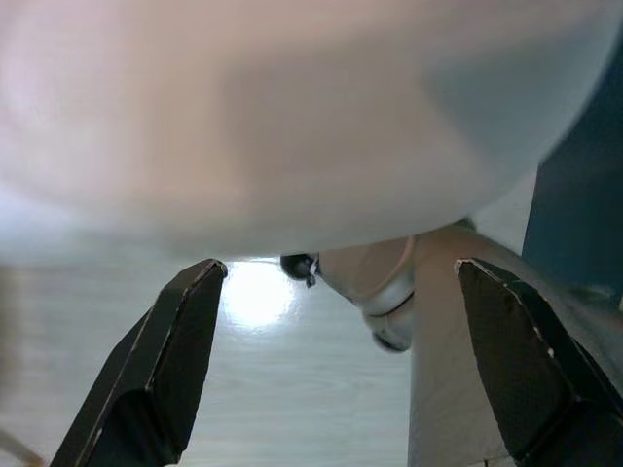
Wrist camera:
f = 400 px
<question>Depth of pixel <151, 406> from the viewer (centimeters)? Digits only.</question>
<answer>6.8</answer>
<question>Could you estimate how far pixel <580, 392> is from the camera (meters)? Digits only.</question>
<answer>0.067</answer>
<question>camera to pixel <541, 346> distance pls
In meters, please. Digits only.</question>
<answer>0.075</answer>
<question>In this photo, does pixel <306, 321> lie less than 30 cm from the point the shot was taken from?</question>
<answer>no</answer>
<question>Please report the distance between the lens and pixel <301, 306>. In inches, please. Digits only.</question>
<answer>26.4</answer>
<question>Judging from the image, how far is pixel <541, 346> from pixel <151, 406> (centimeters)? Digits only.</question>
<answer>7.2</answer>
